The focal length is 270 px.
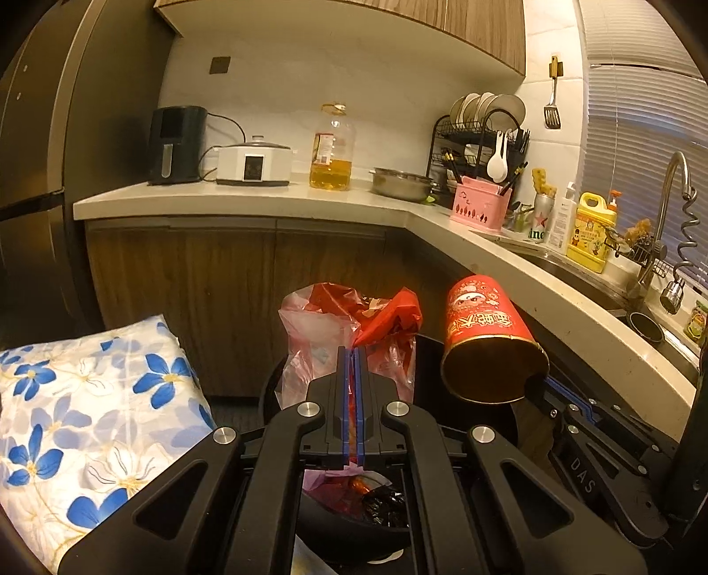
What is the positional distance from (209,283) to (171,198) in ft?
0.835

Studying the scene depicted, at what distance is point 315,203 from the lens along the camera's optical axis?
0.642m

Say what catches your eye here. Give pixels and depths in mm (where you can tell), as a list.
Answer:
- round black trash bin (432, 391): 311 mm
- flower-print cloth (89, 398)
- cup (482, 336): 138 mm

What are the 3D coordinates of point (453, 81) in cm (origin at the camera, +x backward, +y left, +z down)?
(-104.0, -52.4, -108.1)

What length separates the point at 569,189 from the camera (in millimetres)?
626

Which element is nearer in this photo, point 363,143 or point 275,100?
point 275,100

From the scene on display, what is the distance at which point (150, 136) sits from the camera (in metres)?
0.677

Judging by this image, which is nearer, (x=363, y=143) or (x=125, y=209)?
(x=125, y=209)

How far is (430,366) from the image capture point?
1.011 ft

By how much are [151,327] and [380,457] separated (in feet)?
1.470

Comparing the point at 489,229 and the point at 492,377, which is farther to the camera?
the point at 489,229

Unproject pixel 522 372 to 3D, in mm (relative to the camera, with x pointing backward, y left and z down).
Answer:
(-158, -119, 58)

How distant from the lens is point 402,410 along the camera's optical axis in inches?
3.12

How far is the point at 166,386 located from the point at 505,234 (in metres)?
0.871

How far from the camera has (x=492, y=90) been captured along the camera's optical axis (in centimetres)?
98.2

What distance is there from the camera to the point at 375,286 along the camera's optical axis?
810 mm

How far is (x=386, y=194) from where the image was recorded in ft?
3.449

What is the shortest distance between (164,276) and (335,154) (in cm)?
71.3
